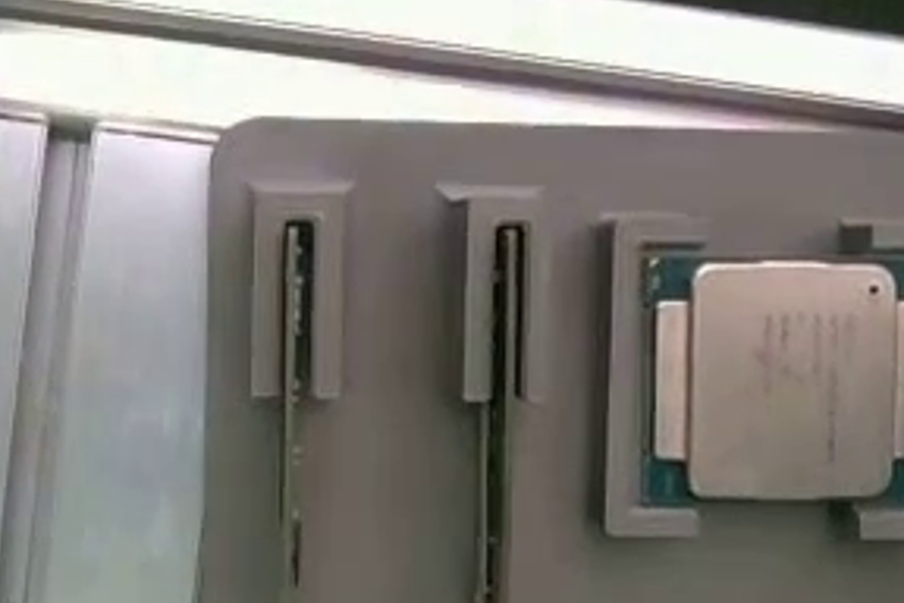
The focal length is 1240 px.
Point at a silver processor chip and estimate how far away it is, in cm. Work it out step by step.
Location: (795, 412)
Opposite edges: (792, 262), (792, 497)
Size in the image = 497 - 262 = 235 px
True size: about 4.3 cm
Distance = focal length * true size / size in the image = 1240 * 4.3 / 235 = 22.7 cm
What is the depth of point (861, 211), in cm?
23.6
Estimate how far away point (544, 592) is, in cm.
23.5
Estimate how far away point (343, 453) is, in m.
0.233
